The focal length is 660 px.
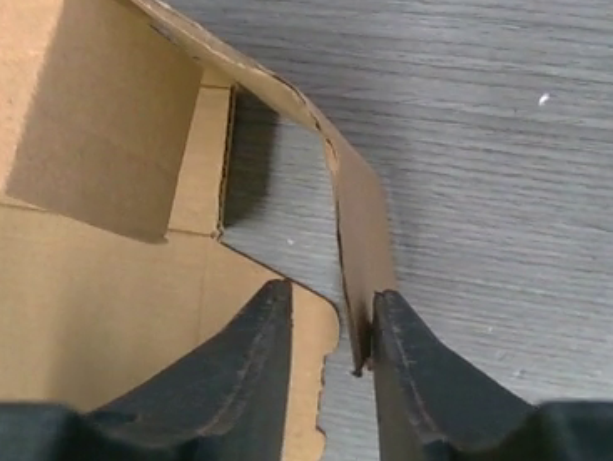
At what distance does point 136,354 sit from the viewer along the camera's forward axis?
230 mm

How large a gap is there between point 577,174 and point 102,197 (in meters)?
0.136

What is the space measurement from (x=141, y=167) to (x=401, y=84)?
0.084 m

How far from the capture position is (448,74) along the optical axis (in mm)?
200

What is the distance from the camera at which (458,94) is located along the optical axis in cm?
20.0

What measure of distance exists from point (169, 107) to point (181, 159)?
29mm

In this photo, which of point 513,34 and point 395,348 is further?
point 513,34

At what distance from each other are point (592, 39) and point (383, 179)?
0.075 m

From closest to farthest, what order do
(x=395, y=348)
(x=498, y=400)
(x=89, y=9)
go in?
(x=498, y=400), (x=395, y=348), (x=89, y=9)

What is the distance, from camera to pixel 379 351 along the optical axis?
0.124 metres

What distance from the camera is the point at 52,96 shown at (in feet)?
0.416

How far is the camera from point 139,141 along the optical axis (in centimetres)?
17.2

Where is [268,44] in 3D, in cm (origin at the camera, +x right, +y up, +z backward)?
(-1.2, 6.1, -21.3)

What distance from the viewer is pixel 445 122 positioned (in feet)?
0.662

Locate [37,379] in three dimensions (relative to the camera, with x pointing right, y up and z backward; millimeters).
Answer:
(-96, -54, -240)

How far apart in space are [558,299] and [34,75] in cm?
15.7

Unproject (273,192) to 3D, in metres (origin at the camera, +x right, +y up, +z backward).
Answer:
(-0.011, 0.012, -0.216)

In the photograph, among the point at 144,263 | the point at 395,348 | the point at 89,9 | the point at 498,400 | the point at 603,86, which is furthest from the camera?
the point at 144,263

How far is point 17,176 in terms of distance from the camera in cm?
12.3

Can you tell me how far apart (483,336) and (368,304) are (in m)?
0.062

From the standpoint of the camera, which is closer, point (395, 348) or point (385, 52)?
point (395, 348)

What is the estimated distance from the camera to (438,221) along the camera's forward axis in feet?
0.671

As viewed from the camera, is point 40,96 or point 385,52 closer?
point 40,96
